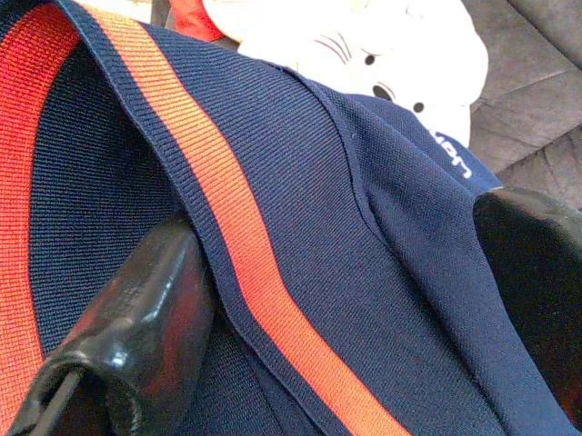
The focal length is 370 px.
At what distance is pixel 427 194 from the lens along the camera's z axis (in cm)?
10.7

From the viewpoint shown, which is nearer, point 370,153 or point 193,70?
point 193,70

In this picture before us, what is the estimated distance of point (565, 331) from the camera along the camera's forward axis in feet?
0.22

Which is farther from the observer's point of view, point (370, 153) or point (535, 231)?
point (370, 153)

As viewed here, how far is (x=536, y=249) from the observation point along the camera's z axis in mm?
74

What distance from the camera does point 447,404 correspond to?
0.10m

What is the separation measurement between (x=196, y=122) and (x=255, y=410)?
68 mm

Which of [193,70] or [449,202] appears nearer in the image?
[193,70]

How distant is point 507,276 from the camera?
8.3 centimetres

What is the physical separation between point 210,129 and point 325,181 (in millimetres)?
37

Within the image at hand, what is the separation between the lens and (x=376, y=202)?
112 mm

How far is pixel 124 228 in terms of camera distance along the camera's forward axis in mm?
97

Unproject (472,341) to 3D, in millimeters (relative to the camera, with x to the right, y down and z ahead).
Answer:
(48, 34, 97)

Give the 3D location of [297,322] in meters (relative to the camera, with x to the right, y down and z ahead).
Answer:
(0.002, 0.027, 0.091)

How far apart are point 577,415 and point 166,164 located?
3.50 inches

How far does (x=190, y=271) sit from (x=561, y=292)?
0.07 meters

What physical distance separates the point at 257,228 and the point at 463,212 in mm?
60

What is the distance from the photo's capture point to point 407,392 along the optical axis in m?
0.10

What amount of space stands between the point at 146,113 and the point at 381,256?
7.4 centimetres

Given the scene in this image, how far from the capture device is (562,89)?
0.71 metres

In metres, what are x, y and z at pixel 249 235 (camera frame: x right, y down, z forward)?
(-0.009, 0.005, 0.084)
